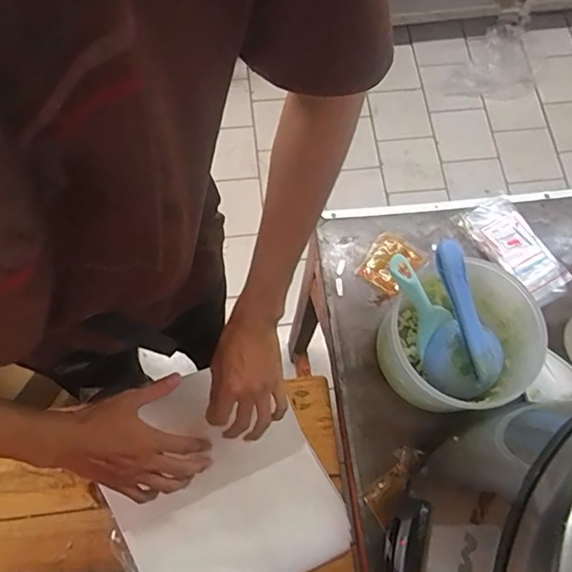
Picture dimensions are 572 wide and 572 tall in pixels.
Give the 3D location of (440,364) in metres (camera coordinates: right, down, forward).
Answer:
(0.183, 0.092, 0.584)

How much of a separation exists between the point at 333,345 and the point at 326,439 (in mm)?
129

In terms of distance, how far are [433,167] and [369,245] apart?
3.495 feet

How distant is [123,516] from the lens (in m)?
0.619

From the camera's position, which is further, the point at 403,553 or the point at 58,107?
the point at 403,553

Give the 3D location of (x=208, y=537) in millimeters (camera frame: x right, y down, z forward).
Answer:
(-98, 316, 623)

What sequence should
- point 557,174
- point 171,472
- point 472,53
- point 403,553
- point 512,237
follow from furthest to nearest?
point 472,53
point 557,174
point 512,237
point 171,472
point 403,553

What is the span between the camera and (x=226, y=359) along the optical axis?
561mm

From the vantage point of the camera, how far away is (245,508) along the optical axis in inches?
25.10

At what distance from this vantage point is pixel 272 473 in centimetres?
64.6

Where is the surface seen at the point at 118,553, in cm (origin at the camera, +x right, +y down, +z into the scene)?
(-20.7, 33.0, 61.1)

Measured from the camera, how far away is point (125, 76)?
243 mm

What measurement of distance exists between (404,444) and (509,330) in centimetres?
18.7

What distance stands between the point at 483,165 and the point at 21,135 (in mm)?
1633

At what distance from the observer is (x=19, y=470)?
64.1 cm

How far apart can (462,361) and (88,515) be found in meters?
0.501

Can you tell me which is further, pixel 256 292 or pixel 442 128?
pixel 442 128

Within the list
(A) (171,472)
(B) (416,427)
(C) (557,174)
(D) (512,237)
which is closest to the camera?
(A) (171,472)

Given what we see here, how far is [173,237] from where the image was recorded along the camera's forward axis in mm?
376

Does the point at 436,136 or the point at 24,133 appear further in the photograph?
the point at 436,136

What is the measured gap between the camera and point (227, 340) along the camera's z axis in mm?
565

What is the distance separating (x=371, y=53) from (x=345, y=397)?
43.0 centimetres

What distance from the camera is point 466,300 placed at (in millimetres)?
555
